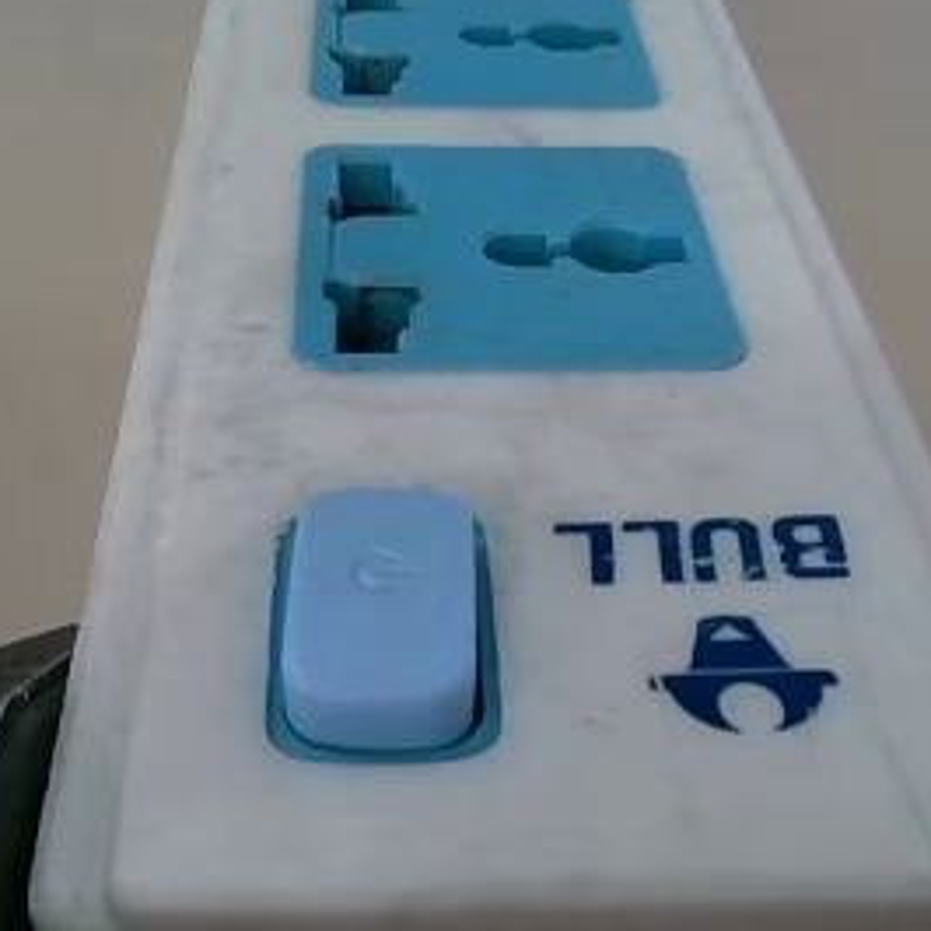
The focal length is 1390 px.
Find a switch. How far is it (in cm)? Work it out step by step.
Pixel: (379, 593)
Edges: (281, 619), (477, 619)
Span in the image = 477 - 281 = 196 px
Real span: about 1.0 cm
Depth = focal length * real span / span in the image = 1390 * 1.0 / 196 = 7.1 cm
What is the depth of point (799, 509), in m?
0.085
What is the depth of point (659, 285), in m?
0.104
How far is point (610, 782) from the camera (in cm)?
7.0
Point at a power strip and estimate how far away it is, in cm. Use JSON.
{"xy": [558, 757], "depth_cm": 7.1}
